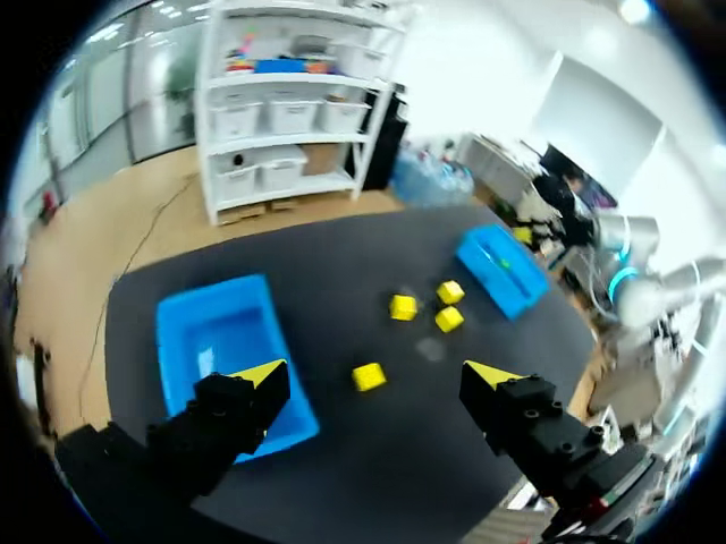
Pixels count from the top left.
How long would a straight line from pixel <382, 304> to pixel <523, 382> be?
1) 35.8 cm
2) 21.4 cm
1
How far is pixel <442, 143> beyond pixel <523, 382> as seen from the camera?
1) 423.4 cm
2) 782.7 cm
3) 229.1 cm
3
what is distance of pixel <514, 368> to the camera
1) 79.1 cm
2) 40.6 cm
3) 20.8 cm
2
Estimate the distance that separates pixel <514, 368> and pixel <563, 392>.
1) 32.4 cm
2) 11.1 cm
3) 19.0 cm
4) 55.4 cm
3
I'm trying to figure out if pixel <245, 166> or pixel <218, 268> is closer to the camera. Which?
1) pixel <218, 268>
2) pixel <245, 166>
1
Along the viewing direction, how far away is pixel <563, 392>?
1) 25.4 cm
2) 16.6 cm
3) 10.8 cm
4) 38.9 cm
4
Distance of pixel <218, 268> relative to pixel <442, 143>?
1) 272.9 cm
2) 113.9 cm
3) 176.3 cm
1
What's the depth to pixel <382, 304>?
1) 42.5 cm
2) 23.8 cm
1
